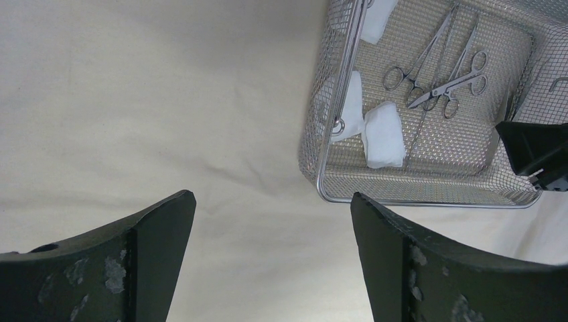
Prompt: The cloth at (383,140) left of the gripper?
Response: No

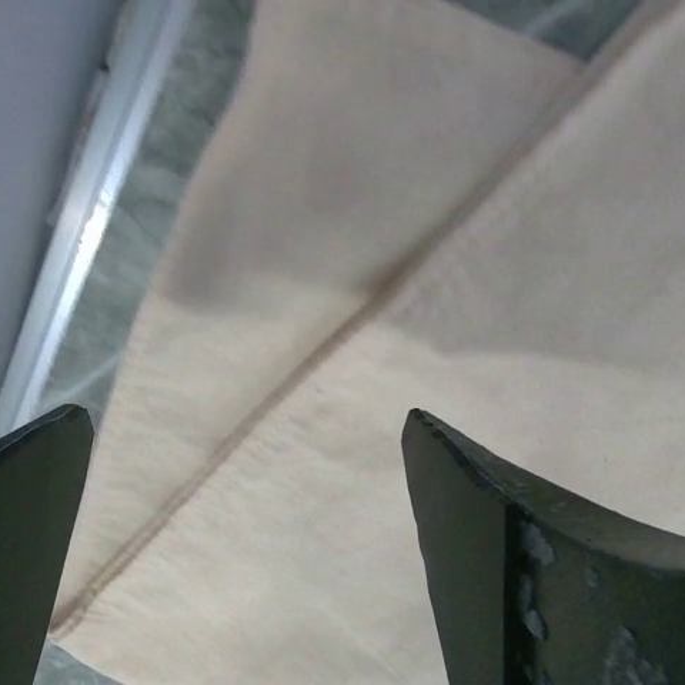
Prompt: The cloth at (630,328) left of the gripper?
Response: No

